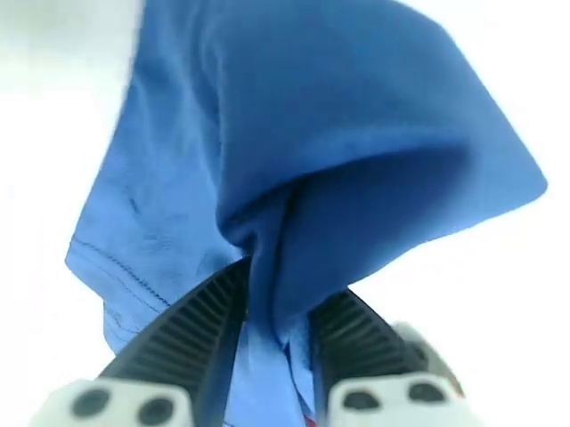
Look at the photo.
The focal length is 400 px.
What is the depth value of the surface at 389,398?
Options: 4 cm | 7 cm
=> 7 cm
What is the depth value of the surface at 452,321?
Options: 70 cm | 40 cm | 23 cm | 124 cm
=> 23 cm
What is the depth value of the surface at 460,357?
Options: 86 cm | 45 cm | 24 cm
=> 24 cm
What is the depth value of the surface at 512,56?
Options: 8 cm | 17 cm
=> 17 cm
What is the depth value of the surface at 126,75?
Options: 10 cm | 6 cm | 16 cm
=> 16 cm
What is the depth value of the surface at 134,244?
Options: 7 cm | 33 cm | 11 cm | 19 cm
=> 19 cm
